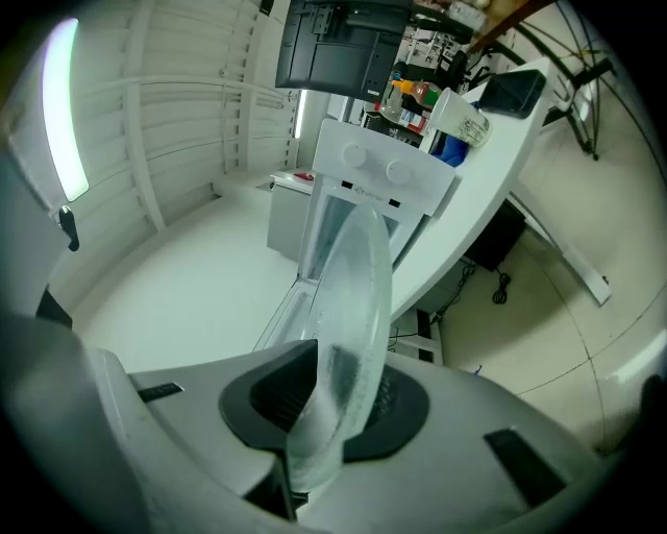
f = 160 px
Which one is deeper in the image, the point at (387, 178) or the point at (262, 295)?
the point at (262, 295)
Tell me the distance between the camera and the point at (473, 205).
~0.172 meters
Let me check the distance from the point at (387, 178) to the point at (379, 153).
~0.045 meters
Does the gap between the lens and the point at (189, 214) exceed 0.7 meters? True or false?
true
What's the length of the vector from the point at (262, 295) to the point at (202, 284)?
~0.499 meters
what is distance of the point at (202, 284) to the camera
~0.984 meters
